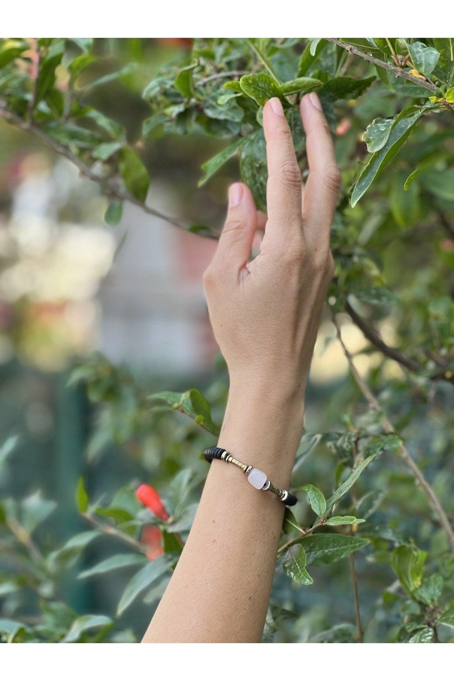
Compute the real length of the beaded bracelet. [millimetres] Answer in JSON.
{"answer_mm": 62}

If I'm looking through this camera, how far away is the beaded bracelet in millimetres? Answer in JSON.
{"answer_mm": 606}

